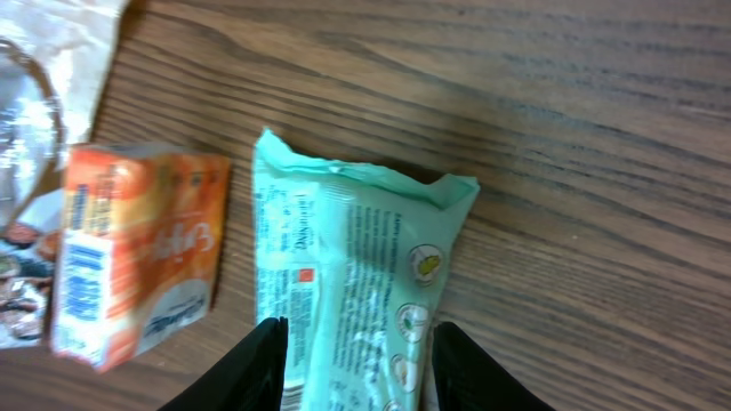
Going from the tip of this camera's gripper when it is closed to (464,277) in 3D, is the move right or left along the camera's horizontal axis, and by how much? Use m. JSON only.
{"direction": "right", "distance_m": 0.038}

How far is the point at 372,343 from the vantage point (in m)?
0.121

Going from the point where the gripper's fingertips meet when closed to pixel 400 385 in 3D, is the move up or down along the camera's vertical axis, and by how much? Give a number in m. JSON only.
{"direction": "down", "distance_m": 0.024}

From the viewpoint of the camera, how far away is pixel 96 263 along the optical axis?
0.115m

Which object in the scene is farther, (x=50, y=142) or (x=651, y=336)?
(x=50, y=142)

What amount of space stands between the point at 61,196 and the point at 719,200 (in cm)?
26.2

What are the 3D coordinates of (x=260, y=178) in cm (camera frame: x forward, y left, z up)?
(12.9, 3.5, 0.9)

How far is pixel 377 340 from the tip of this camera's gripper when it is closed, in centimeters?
2.8

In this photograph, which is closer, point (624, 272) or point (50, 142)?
point (624, 272)

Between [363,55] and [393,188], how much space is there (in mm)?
55

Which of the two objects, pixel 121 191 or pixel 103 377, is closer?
pixel 121 191

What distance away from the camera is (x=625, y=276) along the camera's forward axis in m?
0.122

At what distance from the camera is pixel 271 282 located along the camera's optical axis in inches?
5.12

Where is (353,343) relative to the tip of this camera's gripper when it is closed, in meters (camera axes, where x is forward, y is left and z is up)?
(0.030, 0.003, -0.012)

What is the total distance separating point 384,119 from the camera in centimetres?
13.7

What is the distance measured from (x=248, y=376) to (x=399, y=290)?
58 mm

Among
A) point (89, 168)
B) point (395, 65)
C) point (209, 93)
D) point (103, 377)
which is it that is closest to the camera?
point (89, 168)

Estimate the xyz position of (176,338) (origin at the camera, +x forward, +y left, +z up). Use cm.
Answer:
(17.9, 9.0, -6.5)

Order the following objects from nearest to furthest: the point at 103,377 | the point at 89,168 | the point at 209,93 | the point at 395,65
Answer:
the point at 89,168, the point at 395,65, the point at 209,93, the point at 103,377

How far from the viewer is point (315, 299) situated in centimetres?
13.0

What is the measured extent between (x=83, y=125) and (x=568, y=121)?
0.201 m

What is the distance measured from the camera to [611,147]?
4.66 inches

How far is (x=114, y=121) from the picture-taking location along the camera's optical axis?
17.1 centimetres

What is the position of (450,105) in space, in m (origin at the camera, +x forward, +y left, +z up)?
(0.130, -0.031, 0.035)

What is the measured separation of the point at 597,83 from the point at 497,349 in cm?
9.8

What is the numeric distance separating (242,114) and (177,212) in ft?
0.156

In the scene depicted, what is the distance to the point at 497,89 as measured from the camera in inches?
4.93
